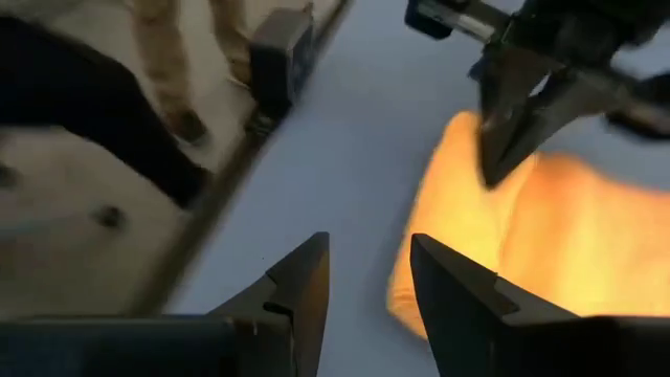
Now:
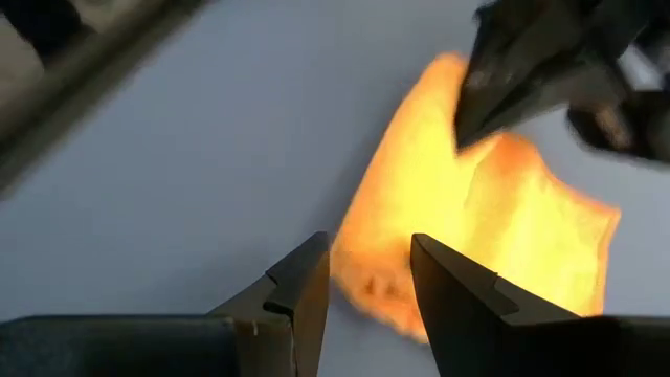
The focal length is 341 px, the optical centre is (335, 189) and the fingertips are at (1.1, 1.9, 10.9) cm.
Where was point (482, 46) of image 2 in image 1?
[485, 97]
